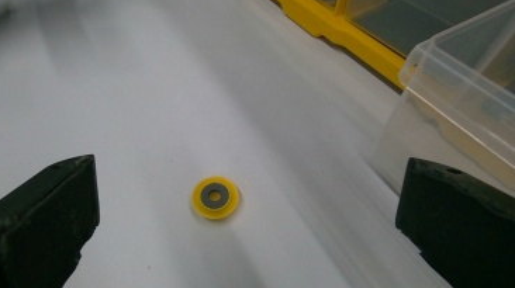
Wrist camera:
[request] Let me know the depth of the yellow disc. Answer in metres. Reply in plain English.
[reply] Looks like 0.20 m.
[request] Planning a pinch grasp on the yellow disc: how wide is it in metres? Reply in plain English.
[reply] It measures about 0.03 m.
